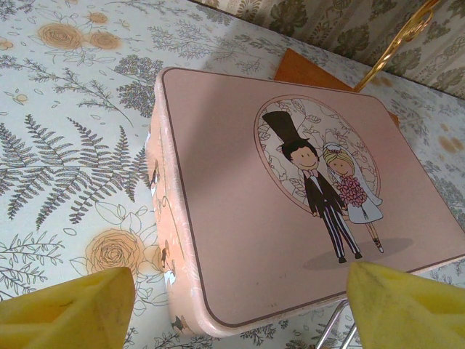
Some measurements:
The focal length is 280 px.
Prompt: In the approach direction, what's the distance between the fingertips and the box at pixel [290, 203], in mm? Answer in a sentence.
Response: In the gripper's forward direction, the gap from the tips to the box at pixel [290, 203] measures 88mm.

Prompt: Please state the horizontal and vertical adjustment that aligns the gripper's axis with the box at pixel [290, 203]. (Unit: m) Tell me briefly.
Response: You'd move 0.034m to the right and 0.026m down.

